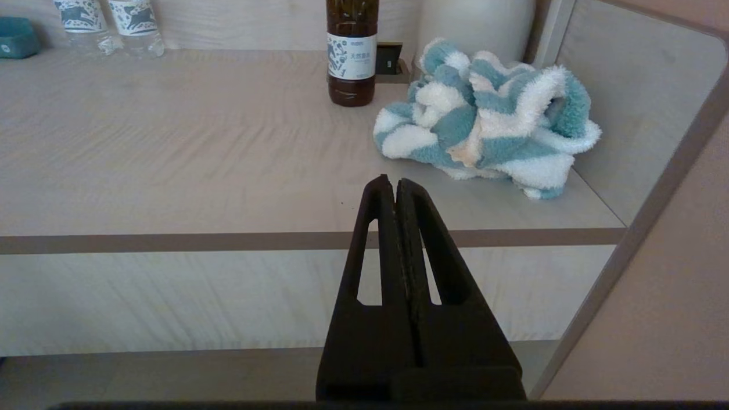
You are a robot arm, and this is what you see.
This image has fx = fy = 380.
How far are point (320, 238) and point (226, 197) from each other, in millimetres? 105 mm.
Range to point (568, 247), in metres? 0.330 m.
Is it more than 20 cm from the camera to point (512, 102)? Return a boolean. True
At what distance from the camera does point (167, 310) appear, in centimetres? 35.9 cm.
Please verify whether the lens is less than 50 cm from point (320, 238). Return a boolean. True
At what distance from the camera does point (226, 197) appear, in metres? 0.350 m.
